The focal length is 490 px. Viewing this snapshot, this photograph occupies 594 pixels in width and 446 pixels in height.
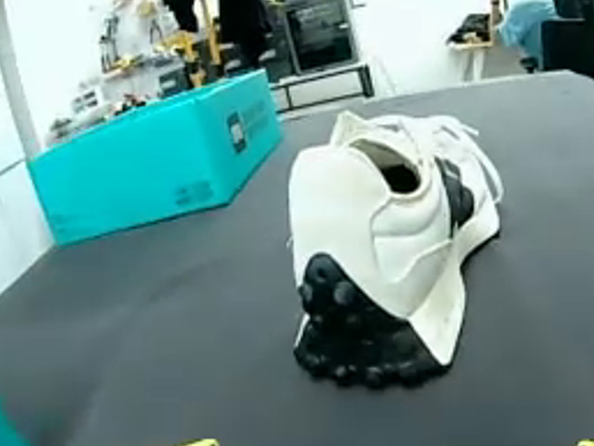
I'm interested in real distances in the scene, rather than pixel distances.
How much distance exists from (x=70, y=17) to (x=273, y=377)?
409.8cm

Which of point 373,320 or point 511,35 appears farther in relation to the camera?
point 511,35

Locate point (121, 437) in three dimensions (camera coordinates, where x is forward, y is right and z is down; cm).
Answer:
(25.8, -11.0, 12.2)

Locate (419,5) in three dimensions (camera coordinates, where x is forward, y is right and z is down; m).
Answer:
(2.930, 0.742, -1.450)

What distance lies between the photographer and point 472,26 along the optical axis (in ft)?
8.607

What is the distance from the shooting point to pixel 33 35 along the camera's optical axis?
10.315ft

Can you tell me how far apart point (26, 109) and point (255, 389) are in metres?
3.552

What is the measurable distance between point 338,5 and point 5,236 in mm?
2557

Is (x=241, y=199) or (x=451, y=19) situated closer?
(x=241, y=199)

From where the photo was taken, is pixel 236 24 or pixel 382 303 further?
pixel 236 24

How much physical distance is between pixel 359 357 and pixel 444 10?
3.178 metres

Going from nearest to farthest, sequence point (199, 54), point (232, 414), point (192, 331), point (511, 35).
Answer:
point (232, 414)
point (192, 331)
point (511, 35)
point (199, 54)

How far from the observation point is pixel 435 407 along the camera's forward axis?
0.213m

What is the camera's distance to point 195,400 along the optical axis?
27.2 cm

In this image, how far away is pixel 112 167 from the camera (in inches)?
24.49

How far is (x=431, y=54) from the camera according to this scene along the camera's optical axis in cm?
303.9

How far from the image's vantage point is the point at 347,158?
0.710ft

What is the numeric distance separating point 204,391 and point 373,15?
314.5 centimetres

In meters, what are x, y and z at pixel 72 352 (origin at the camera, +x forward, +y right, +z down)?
(0.373, -0.194, 0.102)

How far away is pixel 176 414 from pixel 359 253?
147mm

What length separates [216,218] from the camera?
0.586m

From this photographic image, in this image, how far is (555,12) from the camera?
185.2cm

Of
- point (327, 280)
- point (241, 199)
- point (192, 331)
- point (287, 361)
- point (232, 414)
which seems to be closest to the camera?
point (327, 280)
